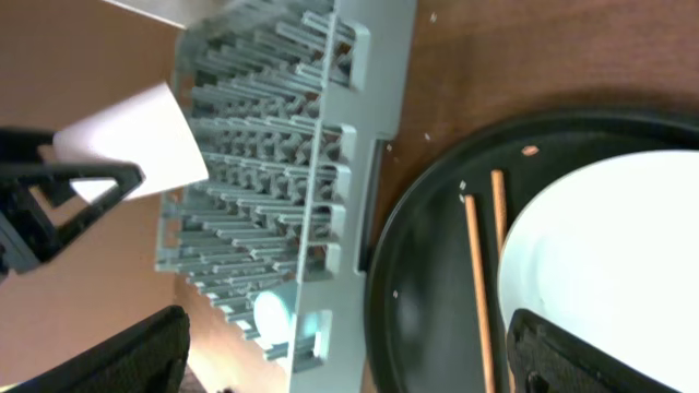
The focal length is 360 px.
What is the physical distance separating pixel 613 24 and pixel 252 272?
521mm

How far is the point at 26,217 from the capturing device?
0.671 ft

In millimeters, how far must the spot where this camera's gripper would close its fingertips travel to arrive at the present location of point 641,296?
234

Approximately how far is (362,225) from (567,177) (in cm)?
19.6

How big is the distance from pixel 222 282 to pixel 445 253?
0.448m

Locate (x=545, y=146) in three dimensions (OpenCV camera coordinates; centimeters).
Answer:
(15.5, -3.8, 27.3)

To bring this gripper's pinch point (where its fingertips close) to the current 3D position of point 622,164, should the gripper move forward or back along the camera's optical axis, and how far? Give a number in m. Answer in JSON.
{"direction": "forward", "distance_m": 0.132}

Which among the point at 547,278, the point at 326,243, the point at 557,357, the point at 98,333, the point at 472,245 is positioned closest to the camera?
the point at 557,357

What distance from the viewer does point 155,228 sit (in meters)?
0.875

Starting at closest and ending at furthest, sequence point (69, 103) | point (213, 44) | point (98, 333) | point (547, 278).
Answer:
point (547, 278) < point (213, 44) < point (69, 103) < point (98, 333)

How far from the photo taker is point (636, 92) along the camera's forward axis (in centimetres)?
23.8

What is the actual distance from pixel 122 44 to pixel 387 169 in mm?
730

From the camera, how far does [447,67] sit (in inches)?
13.65

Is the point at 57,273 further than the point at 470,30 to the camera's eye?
Yes

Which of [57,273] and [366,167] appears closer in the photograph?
[366,167]

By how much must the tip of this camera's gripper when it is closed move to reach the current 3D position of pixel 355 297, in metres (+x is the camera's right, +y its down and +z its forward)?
(0.010, 0.076, 0.291)

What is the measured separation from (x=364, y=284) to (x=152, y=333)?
1.067 feet

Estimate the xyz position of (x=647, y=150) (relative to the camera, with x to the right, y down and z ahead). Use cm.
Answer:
(19.5, -3.0, 22.8)

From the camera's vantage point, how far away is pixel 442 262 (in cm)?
33.7

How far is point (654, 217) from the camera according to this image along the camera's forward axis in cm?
22.4

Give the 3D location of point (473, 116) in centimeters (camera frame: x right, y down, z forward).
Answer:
(11.6, -7.3, 32.4)

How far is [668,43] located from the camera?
0.744 ft

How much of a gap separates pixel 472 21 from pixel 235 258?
481 millimetres

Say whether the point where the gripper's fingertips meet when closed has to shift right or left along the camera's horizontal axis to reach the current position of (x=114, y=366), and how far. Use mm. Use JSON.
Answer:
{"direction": "left", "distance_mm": 43}

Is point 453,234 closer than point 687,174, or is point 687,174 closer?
point 687,174

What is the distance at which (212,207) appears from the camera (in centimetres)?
71.7

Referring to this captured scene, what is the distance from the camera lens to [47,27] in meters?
0.696
